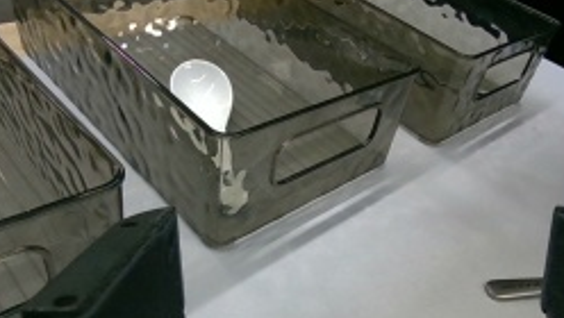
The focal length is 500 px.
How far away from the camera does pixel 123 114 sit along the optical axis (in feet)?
0.955

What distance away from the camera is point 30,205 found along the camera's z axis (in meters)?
0.274

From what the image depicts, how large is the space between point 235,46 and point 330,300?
269mm

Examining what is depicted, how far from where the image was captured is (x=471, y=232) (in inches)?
12.03

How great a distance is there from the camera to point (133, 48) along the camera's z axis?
1.400ft

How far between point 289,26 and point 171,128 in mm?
170

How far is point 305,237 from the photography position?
28.3cm

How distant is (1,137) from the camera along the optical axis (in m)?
0.314

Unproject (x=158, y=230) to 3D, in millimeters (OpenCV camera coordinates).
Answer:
(-22, 13, 89)

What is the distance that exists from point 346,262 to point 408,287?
1.44 inches

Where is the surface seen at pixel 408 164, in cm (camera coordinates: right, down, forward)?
(9.2, 0.4, 35.3)

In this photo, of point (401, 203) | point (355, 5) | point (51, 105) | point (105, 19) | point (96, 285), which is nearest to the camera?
point (96, 285)

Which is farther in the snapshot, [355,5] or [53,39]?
[355,5]

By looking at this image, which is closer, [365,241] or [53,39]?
[365,241]

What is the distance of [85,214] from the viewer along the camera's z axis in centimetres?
18.7

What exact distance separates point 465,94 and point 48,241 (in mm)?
286

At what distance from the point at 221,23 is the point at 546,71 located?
350 mm

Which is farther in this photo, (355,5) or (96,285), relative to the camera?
(355,5)

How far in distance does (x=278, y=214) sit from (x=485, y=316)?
12.9 cm

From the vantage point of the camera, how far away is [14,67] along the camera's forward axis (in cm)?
25.3

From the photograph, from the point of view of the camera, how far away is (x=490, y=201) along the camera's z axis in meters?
0.333

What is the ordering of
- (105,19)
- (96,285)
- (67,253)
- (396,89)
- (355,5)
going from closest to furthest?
(96,285) < (67,253) < (396,89) < (355,5) < (105,19)

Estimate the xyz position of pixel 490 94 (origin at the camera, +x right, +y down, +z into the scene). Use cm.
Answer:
(16.7, -5.2, 38.8)
